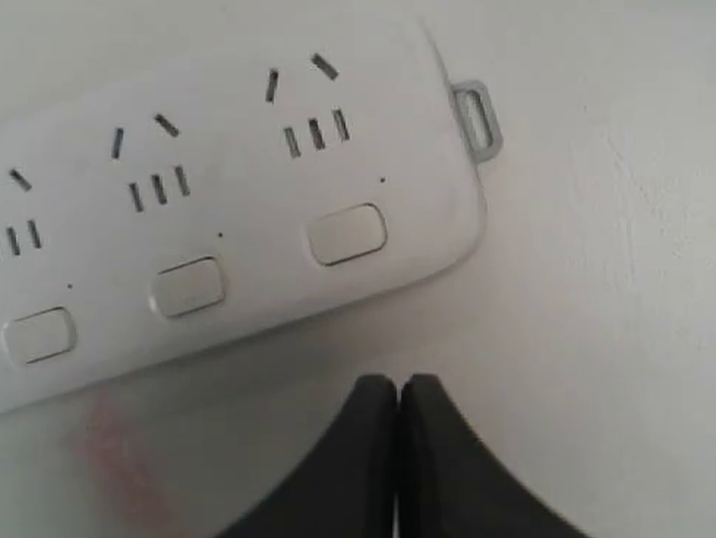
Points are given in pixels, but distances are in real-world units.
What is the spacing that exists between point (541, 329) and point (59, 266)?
12.1cm

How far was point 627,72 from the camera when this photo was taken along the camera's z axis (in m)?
0.173

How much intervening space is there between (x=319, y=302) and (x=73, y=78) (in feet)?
0.313

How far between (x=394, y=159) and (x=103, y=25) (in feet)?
0.304

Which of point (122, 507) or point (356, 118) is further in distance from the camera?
point (122, 507)

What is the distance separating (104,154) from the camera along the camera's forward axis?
0.178 metres

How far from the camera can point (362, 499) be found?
0.078 m

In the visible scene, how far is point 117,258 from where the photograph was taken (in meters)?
0.179

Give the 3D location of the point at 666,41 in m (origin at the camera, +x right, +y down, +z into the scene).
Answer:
(0.074, -0.054, 0.171)

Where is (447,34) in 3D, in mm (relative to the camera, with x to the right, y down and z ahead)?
(22, -59, 180)

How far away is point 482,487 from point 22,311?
0.143 m

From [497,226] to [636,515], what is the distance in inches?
3.16

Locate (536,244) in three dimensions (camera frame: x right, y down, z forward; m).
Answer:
(0.045, -0.006, 0.180)

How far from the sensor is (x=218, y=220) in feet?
0.568

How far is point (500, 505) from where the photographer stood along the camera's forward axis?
0.077 meters

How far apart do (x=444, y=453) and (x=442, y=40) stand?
12.2 cm

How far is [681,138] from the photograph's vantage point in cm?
17.2

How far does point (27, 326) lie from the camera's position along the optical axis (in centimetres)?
18.4

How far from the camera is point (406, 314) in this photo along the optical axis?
187 millimetres
